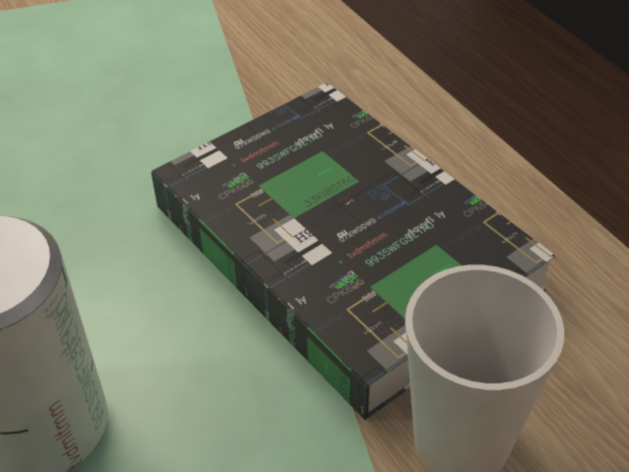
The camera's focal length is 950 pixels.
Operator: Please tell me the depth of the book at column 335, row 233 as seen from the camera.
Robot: About 525 millimetres.
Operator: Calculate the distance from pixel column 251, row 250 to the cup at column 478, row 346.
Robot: About 138 millimetres.
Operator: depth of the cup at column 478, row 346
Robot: About 453 millimetres.
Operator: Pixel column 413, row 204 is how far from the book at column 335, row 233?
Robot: About 50 millimetres.
